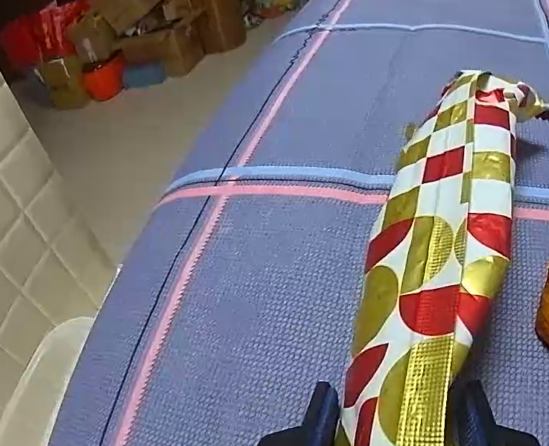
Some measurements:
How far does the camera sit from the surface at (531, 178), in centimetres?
16.4 cm
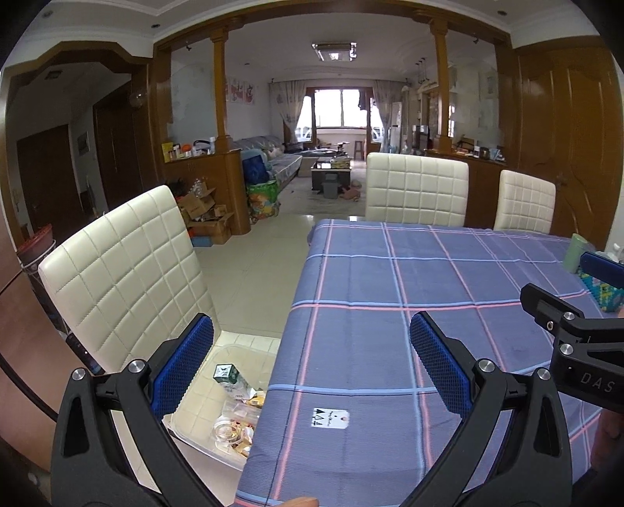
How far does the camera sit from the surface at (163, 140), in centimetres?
200.2 cm
